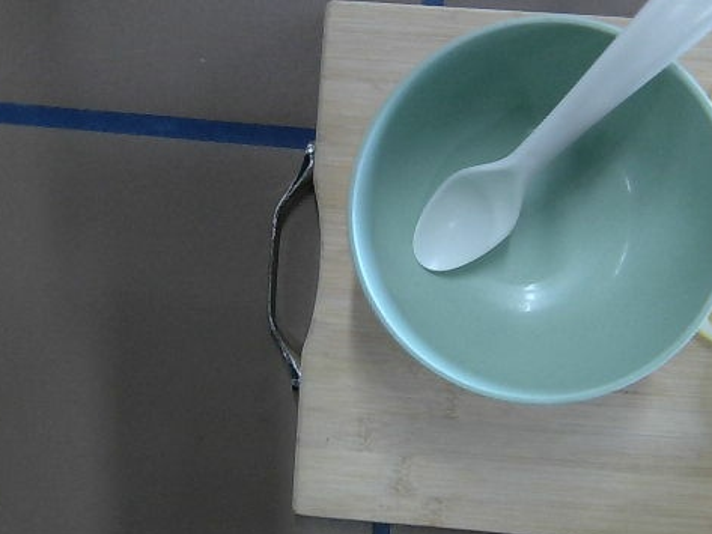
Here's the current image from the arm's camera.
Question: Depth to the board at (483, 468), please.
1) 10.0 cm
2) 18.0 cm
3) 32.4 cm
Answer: 3

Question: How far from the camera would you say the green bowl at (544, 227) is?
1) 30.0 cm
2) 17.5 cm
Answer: 1

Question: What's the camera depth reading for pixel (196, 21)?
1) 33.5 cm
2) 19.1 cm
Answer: 1

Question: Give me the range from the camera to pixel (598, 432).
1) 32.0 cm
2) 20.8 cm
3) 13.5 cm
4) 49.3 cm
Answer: 1

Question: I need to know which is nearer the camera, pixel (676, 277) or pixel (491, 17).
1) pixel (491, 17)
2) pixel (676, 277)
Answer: 2

